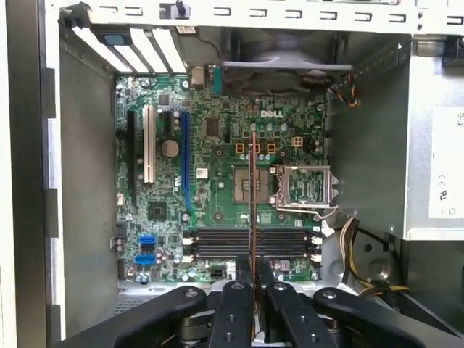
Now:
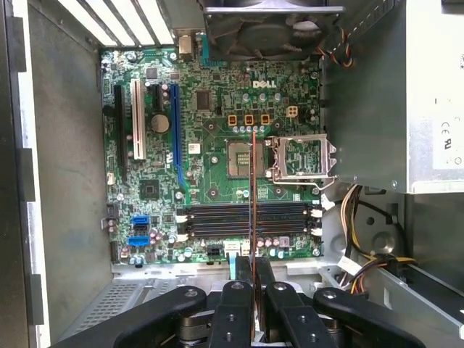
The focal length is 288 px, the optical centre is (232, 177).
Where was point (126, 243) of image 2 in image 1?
[133, 262]
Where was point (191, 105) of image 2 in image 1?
[200, 131]
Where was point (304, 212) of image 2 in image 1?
[305, 238]
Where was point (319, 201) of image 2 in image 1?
[319, 228]
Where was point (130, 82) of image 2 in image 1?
[142, 107]
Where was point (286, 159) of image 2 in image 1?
[290, 187]
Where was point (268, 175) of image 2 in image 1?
[272, 201]
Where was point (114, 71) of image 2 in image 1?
[127, 96]
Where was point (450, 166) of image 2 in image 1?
[445, 216]
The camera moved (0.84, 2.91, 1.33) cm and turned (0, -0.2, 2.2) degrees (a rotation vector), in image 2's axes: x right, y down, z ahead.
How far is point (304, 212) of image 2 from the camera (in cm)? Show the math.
Match in image 1: (305, 238)
Lens distortion: small
Corrected for the turn = (305, 238) rotated by (0, 0.2, -2.2) degrees = (308, 235)
Parallax in y = 235 - 212 = 23 px
Pixels from centre = 235 - 177 = 58 px
Depth = (focal length * move down - pixels from centre * move ahead) / parallax = (288 * 2.91 - 58 * 1.33) / 23 = (838.08 - 77.14) / 23 = 760.94 / 23 = 33.1 cm
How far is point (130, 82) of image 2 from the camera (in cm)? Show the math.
Match in image 1: (142, 107)
Lens distortion: small
Corrected for the turn = (142, 107) rotated by (0, 0.2, -2.2) degrees = (140, 111)
Parallax in y = 111 - 82 = 29 px
Pixels from centre = 111 - 177 = -66 px
Depth = (focal length * move down - pixels from centre * move ahead) / parallax = (288 * 2.91 - (-66) * 1.33) / 29 = (838.08 - (-87.78)) / 29 = 925.86 / 29 = 31.9 cm
